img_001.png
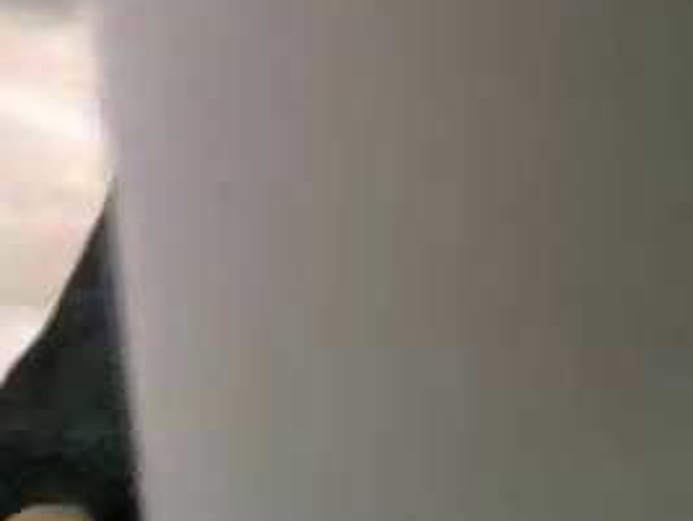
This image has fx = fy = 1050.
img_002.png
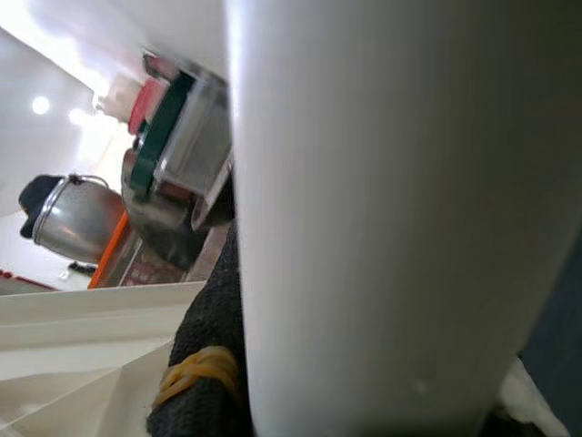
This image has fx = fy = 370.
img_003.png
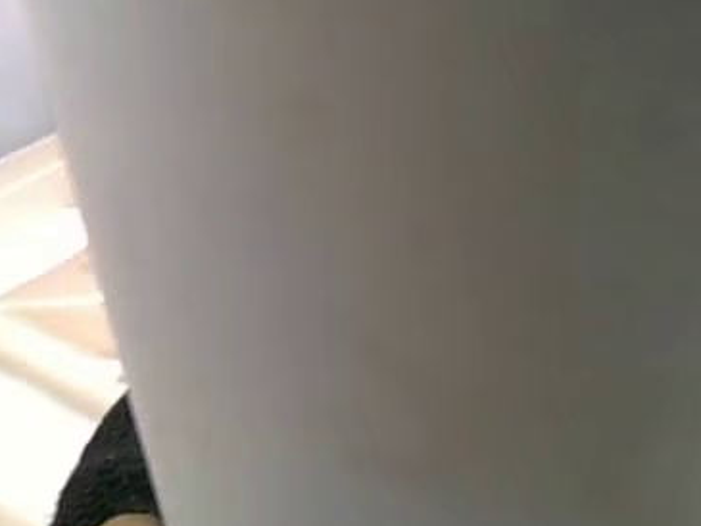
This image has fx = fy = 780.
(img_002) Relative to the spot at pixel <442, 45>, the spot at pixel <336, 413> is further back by 2.1 cm.
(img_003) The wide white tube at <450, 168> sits 5.3 cm from the camera.
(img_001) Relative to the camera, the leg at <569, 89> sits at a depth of 5.3 cm.
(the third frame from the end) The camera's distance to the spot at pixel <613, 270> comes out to 5.7 cm.
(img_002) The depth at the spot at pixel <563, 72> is 4.7 cm.
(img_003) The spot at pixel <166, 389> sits 6.8 cm from the camera.
